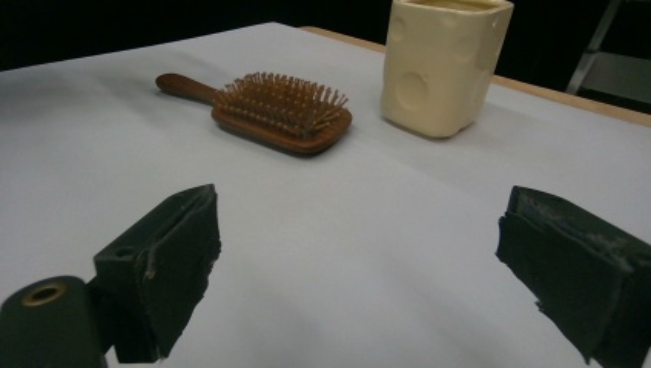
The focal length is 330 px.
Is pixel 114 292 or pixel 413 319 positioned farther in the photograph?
pixel 413 319

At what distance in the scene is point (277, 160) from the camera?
280 millimetres

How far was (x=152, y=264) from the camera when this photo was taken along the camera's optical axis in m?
0.06

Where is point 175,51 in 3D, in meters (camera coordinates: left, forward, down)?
(0.227, 0.507, -0.204)

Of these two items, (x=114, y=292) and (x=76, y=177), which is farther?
(x=76, y=177)

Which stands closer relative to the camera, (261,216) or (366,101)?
(261,216)

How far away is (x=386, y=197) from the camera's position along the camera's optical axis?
0.802 ft

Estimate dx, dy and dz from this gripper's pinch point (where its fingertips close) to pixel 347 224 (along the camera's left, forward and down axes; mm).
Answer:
(-7, 109, 18)

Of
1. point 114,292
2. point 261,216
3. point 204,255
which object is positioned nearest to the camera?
point 114,292

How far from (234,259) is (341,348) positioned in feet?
0.27

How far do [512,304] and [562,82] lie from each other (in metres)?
1.69

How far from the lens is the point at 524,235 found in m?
0.08

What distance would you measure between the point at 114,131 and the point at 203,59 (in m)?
0.21

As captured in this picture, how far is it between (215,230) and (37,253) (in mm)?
183

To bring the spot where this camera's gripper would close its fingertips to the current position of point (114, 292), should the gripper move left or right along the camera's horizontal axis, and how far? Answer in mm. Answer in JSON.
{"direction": "left", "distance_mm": 48}

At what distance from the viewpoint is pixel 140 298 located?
0.200 ft

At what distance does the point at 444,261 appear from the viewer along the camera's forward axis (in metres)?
0.20

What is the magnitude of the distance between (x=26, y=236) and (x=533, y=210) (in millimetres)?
272

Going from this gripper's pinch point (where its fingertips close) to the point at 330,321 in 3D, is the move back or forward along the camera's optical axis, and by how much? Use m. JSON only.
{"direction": "forward", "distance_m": 0.055}

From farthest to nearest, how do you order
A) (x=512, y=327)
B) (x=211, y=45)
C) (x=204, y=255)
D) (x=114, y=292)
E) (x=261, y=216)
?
(x=211, y=45) > (x=261, y=216) > (x=512, y=327) > (x=204, y=255) > (x=114, y=292)

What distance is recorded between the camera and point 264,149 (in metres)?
0.29

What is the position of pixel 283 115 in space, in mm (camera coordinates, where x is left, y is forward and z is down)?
(35, 285, -59)

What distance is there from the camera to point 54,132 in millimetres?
311

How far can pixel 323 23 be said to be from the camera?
5.064ft

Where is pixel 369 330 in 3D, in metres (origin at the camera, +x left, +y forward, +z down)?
(-0.022, 0.164, 0.072)

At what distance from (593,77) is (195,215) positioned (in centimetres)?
180.0

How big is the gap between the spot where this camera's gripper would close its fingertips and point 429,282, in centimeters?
10.1
